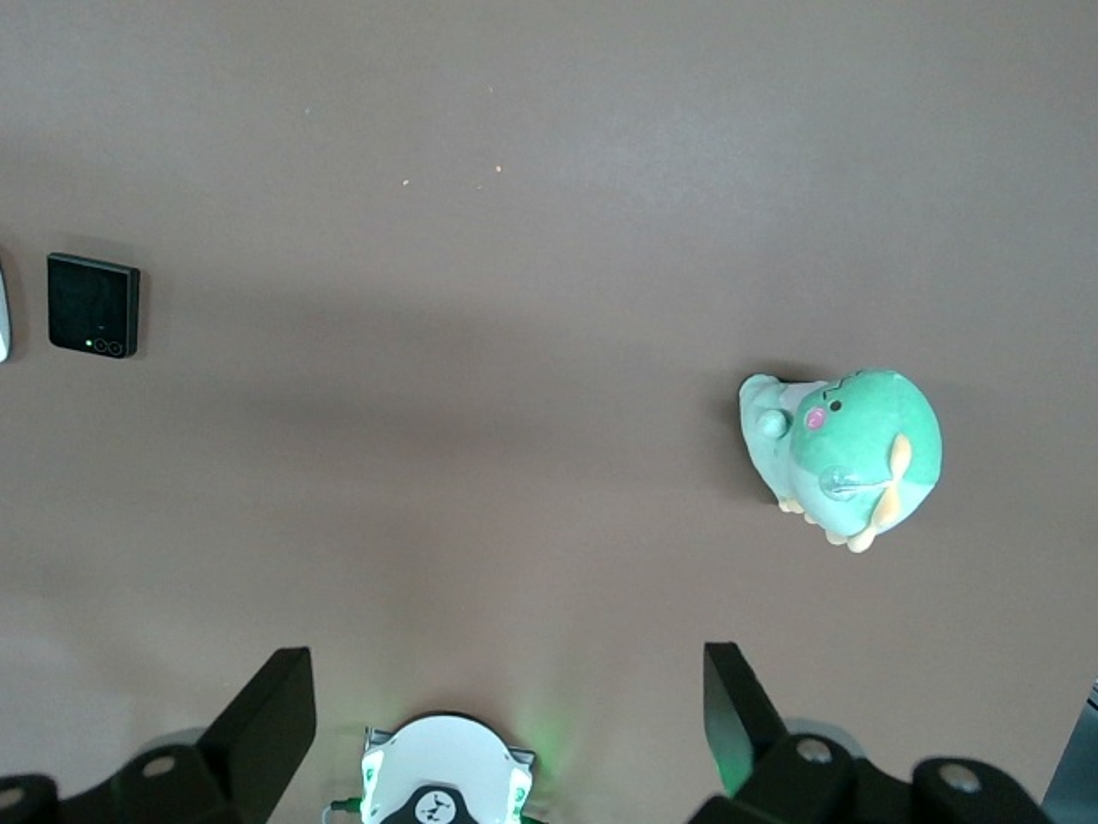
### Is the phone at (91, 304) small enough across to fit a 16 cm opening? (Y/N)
Y.

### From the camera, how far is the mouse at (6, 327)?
60.5 cm.

